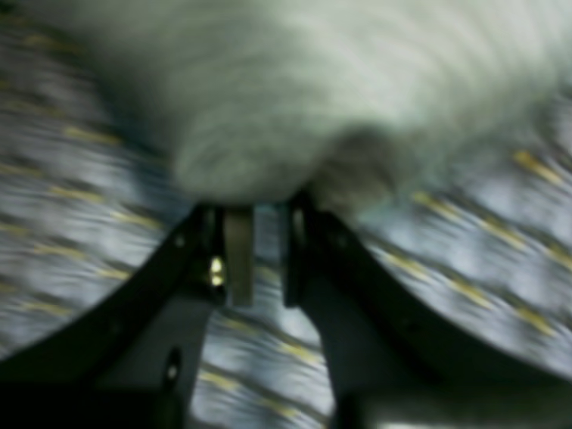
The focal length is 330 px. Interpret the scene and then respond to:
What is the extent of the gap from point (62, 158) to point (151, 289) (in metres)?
0.11

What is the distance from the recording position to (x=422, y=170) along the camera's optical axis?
0.14 meters

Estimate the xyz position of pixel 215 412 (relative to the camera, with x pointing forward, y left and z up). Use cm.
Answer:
(14.9, 3.3, -9.2)

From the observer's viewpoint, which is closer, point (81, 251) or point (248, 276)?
point (248, 276)

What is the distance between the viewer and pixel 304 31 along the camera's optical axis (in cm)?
12.9

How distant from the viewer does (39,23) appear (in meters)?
0.14

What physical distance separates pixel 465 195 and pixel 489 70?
4.9 cm

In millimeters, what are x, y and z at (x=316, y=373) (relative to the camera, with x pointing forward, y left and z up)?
(148, -13, -71)

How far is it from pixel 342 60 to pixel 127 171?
0.335 ft

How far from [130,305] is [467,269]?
135 millimetres

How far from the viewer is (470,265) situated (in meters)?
0.14

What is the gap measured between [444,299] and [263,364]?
0.08 meters

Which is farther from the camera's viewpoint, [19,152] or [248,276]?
[19,152]

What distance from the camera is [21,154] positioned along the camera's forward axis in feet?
0.46

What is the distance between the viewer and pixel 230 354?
14.7 centimetres

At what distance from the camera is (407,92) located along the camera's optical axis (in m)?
0.13

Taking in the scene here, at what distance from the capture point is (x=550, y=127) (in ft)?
0.45

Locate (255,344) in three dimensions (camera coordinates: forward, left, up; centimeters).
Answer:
(14.6, 1.4, -5.9)

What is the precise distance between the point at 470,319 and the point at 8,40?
0.774 feet

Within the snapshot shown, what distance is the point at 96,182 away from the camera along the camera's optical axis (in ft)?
0.46
